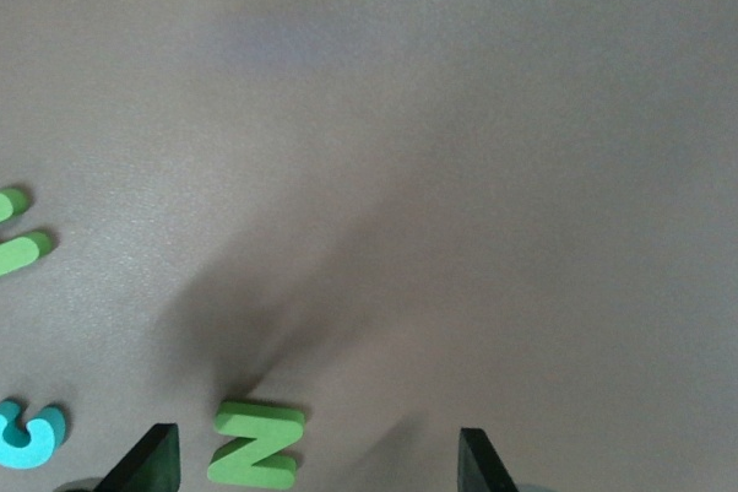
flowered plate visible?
No
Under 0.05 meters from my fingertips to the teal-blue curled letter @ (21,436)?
No
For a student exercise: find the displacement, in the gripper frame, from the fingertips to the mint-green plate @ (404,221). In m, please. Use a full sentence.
No mint-green plate in view, so I can't say.
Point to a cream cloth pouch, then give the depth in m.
This photo doesn't show any cream cloth pouch.
